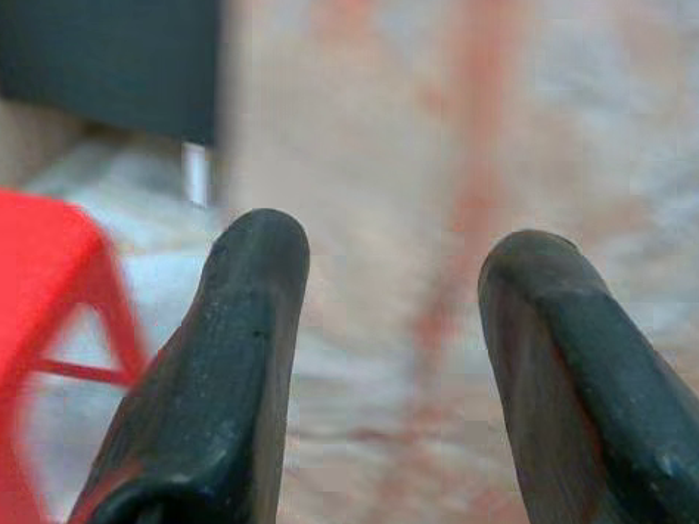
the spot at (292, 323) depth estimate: 89 mm
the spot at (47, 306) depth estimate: 481 mm
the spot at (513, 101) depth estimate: 270 mm
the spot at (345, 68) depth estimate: 276 mm
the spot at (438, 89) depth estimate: 274 mm
